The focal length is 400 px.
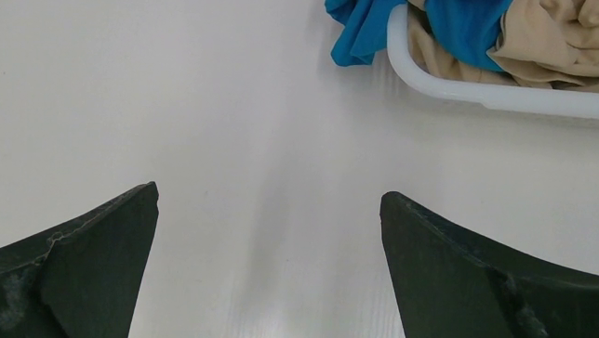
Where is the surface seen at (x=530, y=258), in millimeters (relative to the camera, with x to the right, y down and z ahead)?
(49, 19, 88)

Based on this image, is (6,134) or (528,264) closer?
(528,264)

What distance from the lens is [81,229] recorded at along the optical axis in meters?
0.096

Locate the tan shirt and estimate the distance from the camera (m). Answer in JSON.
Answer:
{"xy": [594, 13], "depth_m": 0.298}

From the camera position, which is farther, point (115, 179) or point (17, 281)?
point (115, 179)

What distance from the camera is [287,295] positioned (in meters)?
0.327

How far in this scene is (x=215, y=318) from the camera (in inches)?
12.67

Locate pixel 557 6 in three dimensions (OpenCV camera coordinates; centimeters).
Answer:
(19.1, -12.1, 30.3)

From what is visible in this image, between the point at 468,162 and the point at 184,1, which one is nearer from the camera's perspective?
the point at 468,162

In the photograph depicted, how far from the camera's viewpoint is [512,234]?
0.339 metres

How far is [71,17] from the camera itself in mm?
414

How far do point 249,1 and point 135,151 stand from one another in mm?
197

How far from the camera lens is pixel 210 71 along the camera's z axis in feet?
1.279

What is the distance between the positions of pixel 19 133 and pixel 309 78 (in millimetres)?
288

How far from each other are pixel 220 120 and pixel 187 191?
7.4cm

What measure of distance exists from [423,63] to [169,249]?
0.256m

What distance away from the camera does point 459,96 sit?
263mm

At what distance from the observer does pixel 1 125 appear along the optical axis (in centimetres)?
37.6
